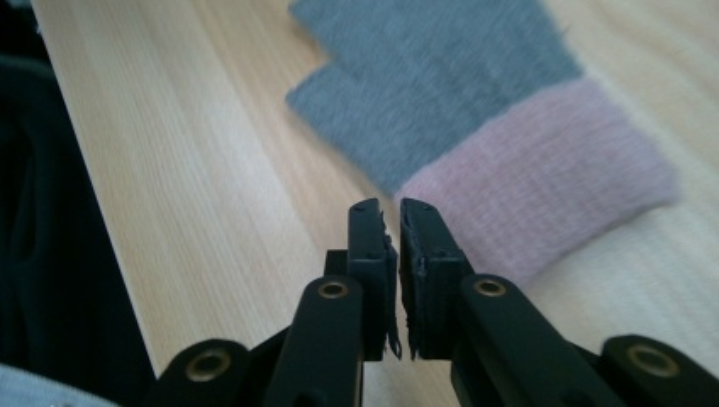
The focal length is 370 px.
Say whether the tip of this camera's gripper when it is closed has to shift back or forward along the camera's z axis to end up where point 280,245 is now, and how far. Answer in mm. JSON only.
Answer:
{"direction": "forward", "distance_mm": 36}

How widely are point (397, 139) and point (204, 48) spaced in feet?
0.359

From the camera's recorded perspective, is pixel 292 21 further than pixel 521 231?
Yes

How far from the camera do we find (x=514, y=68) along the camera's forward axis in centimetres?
14.6

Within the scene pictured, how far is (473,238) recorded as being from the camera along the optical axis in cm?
11.5

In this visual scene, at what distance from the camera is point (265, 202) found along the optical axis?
154 mm

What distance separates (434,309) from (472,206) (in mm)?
58

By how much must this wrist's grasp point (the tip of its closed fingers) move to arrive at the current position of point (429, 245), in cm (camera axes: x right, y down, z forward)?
(0.6, 0.2, -3.6)

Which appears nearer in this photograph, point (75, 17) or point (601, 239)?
point (601, 239)

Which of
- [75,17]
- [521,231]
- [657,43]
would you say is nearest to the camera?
[521,231]

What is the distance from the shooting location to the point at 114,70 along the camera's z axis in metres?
0.188

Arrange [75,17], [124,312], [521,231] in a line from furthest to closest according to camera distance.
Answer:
[75,17], [124,312], [521,231]

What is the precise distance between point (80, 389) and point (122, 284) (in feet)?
0.155

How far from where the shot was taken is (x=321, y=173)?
153 mm

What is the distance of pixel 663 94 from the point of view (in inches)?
5.30

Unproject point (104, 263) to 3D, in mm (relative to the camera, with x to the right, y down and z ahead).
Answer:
(-121, 29, 173)

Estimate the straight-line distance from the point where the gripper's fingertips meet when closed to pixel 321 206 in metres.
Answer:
0.044

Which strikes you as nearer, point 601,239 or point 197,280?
point 601,239

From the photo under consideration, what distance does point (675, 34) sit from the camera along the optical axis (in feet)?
0.456

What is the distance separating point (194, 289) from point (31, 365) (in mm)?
85

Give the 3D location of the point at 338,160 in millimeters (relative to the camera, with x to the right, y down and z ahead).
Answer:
(-9, -18, 153)

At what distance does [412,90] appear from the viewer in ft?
0.502

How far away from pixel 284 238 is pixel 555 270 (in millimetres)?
101

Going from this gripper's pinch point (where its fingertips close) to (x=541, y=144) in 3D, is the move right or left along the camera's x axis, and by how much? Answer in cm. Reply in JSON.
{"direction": "right", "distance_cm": 5.2}

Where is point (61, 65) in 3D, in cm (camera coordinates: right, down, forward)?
(-15.9, -7.4, 19.6)

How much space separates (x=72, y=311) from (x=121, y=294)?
25mm

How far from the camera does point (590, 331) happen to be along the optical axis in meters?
0.122
